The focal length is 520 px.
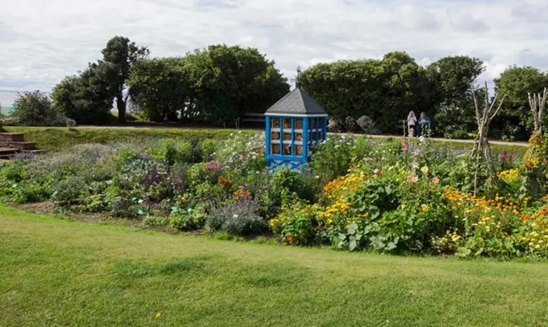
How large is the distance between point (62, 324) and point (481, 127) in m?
6.72

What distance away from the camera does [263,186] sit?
8.69 metres

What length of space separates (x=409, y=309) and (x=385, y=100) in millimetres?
19976

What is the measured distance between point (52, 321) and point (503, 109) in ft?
63.8

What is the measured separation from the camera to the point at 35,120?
21.0 m

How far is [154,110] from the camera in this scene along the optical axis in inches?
1065

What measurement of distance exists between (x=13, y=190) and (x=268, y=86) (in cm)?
1742

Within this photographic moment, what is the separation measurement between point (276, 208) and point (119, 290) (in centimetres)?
385

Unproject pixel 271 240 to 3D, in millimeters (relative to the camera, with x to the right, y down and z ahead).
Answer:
(-38, 1066, 7199)

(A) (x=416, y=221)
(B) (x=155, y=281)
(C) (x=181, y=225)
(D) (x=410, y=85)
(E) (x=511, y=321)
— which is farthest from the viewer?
(D) (x=410, y=85)

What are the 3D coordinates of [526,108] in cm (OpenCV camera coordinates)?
(963, -210, 1984)

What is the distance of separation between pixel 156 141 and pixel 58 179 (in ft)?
12.8

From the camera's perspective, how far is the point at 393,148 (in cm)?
1052

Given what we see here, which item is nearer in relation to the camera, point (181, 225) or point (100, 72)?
point (181, 225)

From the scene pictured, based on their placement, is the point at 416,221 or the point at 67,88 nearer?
the point at 416,221

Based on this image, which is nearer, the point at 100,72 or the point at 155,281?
the point at 155,281

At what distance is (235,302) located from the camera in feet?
14.4

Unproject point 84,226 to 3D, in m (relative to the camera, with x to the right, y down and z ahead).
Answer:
(-2.77, 0.92, 7.63)

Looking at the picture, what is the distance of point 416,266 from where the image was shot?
211 inches

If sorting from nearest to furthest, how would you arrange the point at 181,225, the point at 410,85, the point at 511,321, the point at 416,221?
the point at 511,321, the point at 416,221, the point at 181,225, the point at 410,85

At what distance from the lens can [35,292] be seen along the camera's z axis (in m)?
4.61

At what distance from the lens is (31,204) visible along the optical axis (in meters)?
9.50

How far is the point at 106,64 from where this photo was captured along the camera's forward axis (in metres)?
26.1
